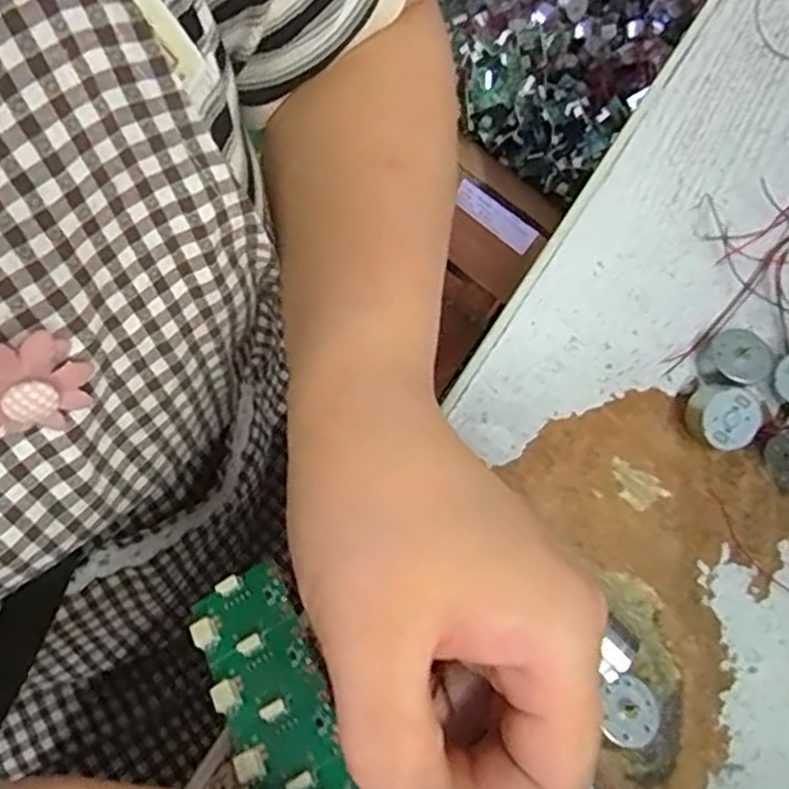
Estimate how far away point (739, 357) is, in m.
0.276
